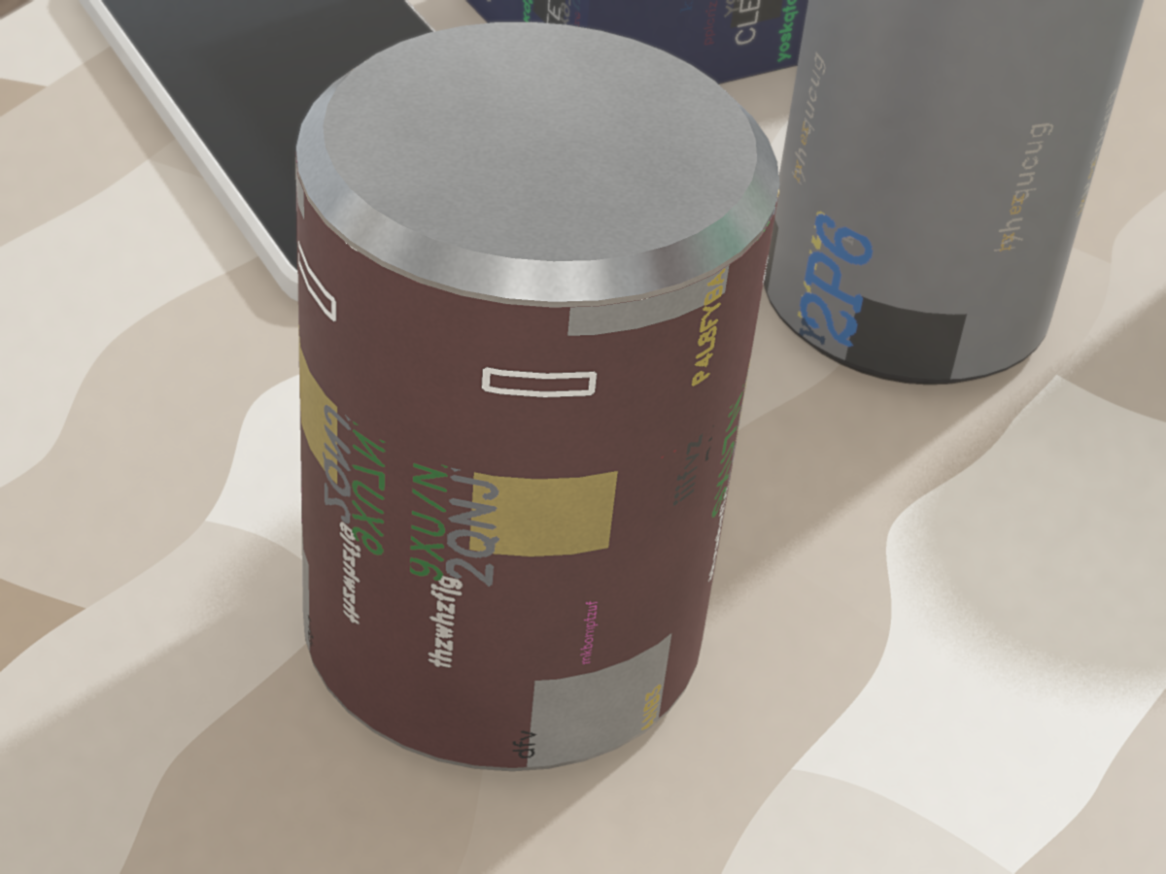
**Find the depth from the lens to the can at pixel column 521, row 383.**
0.296 metres

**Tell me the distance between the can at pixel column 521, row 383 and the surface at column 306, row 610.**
0.088 metres

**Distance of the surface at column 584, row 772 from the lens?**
0.359 metres

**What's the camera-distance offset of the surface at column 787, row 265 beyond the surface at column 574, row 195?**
0.148 metres

